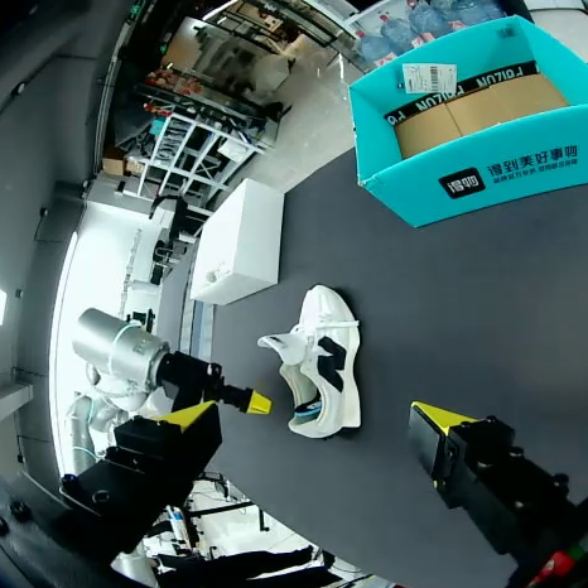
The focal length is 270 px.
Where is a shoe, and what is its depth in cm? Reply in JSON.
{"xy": [323, 343], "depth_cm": 45.6}
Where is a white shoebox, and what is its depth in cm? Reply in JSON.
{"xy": [239, 246], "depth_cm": 64.3}
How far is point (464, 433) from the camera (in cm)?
6.6
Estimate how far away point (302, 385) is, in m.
0.450
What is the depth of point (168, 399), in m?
1.592
